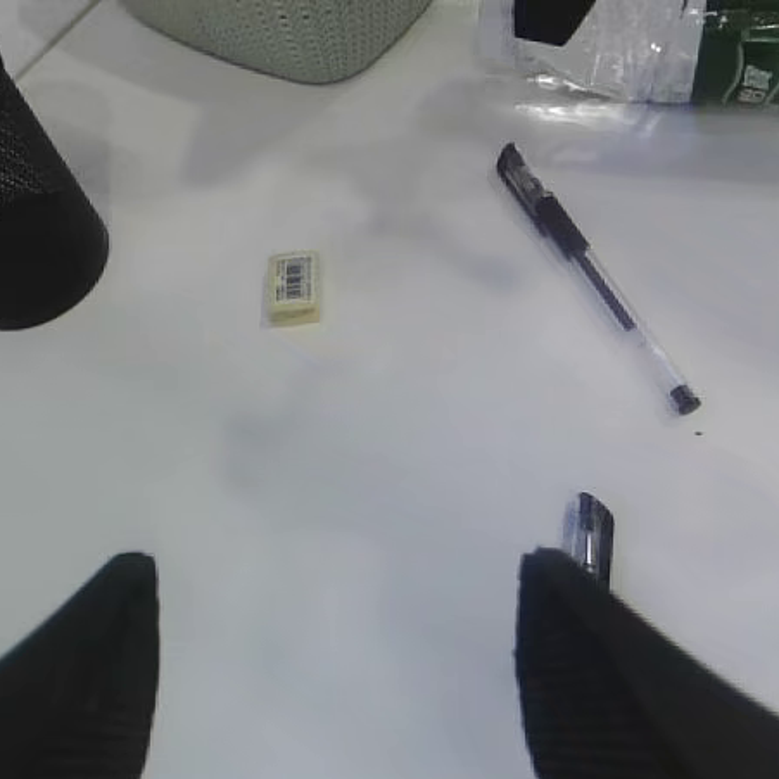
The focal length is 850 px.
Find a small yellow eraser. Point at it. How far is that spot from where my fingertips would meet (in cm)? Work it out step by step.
Where the fingertips would meet: at (337, 610), depth: about 12.0 cm
Small yellow eraser: at (294, 272), depth: about 37.9 cm
Forward = object depth - fingertip depth = 37.9 - 12.0 = 25.9 cm
Right of the fingertips: about -1.4 cm
Down from the fingertips: about -8.3 cm
Straight-line distance = sqrt(forward^2 + right^2 + down^2) = sqrt(25.9^2 + (-1.4)^2 + (-8.3)^2) = 27.2 cm
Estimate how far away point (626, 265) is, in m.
0.354
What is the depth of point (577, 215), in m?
0.372
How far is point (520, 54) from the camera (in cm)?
42.1
